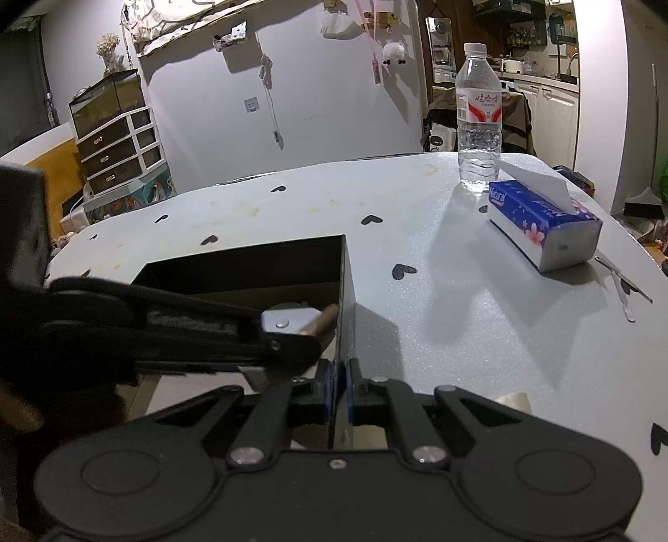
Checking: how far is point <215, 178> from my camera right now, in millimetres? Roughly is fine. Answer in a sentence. I'd say 1239 mm.
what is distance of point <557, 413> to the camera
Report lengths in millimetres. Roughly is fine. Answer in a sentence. I'd estimate 159 mm.
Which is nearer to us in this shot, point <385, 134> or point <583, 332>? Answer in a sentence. Pretty sure it's point <583, 332>.
